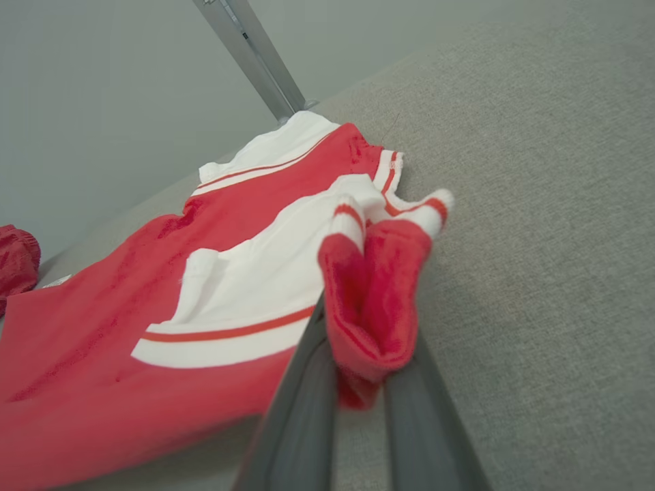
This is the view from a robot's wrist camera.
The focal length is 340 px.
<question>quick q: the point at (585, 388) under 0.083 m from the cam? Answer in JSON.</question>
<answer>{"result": false}</answer>
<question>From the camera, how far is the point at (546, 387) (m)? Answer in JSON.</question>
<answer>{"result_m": 0.123}</answer>
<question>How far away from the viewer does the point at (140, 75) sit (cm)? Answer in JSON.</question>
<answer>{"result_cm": 60.6}</answer>
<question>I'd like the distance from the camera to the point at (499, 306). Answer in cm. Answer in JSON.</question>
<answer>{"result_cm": 14.6}</answer>
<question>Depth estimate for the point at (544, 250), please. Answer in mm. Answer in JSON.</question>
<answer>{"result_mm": 150}</answer>
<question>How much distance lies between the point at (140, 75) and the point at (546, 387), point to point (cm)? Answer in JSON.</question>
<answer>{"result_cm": 73.1}</answer>
